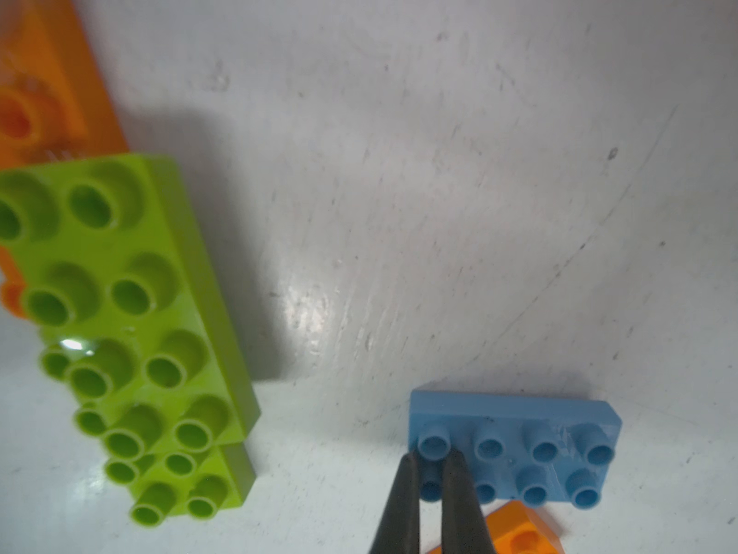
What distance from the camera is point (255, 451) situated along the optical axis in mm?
107

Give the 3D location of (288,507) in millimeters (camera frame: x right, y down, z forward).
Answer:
(-29, 78, 115)

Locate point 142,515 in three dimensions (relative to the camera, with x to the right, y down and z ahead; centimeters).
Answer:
(-6.8, 6.8, 10.0)

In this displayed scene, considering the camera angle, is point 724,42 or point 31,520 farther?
point 31,520

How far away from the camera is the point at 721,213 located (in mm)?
77

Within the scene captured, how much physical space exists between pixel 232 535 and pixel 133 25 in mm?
148

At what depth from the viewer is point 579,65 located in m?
0.07

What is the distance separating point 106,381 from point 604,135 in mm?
135

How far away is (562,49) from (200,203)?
0.304ft

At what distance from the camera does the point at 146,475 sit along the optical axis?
9.9 cm

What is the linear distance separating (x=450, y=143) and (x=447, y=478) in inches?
3.20

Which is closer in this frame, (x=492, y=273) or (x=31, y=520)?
(x=492, y=273)

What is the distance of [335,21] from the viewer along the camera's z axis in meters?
0.07

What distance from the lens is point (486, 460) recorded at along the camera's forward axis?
0.09m

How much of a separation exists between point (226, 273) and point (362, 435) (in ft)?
0.21

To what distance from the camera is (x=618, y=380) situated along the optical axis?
0.09m

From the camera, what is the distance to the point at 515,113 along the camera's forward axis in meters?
0.07

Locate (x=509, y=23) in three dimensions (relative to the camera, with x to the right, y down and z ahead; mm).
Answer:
(31, -52, 67)

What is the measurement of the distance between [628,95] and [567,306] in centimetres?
5.2

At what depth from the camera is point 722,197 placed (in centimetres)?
7.5
